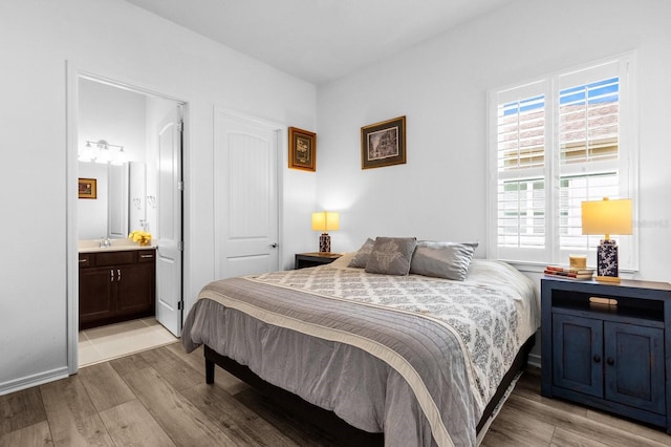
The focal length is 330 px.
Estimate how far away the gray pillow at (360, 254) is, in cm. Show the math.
Edges: (370, 238), (355, 268)
Physical size ~ 30.7 cm
Size in pixels = sqrt((370 - 355)**2 + (268 - 238)**2) = 34 px
Depth = focal length * physical size / size in pixels = 330 * 30.7 / 34 = 298.0 cm
